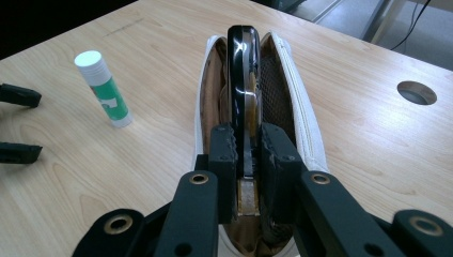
Is the glue stick at (104,89)'s width under 4 centimetres? Format: JSON

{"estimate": true}

Roughly how long would you say the glue stick at (104,89) is (cm)? Format: JSON

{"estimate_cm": 9.7}

whats closer to the camera the case at (298,123) or the glue stick at (104,89)
Format: JSON

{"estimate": "case"}

